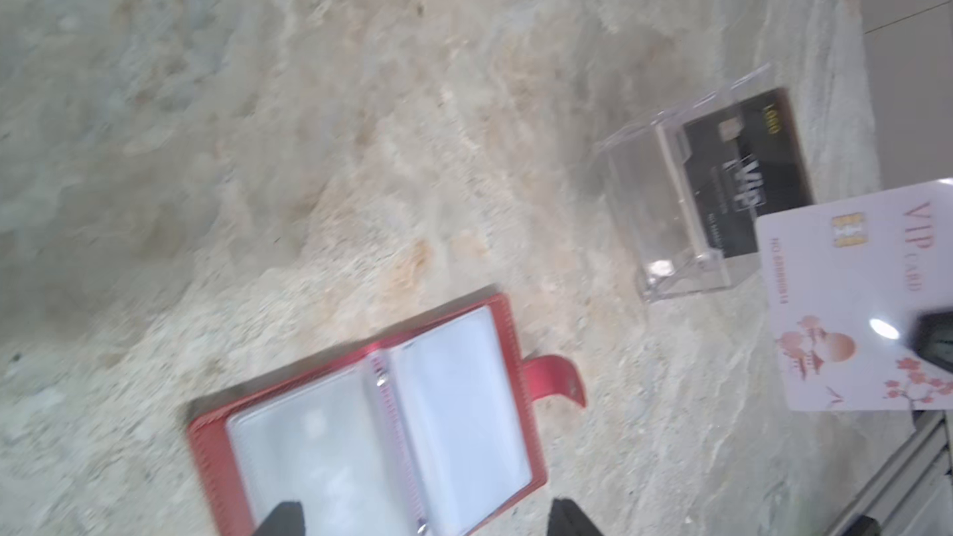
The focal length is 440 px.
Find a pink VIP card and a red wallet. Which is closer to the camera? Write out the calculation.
Pink VIP card: at (862, 260), depth ≈ 17.9 cm
Red wallet: at (389, 431), depth ≈ 20.3 cm
Compare the depths: 17.9 < 20.3
Closer to the camera: pink VIP card
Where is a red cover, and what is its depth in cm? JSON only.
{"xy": [543, 376], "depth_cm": 25.1}
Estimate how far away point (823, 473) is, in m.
0.402
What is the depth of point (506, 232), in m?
0.248
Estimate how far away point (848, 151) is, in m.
0.453
